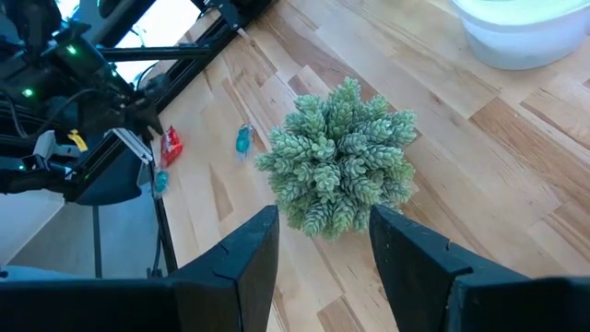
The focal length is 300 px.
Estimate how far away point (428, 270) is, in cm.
6.7
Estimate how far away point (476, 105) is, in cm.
32.9
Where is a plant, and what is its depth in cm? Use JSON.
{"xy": [340, 158], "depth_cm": 26.0}
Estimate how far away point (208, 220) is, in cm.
47.7
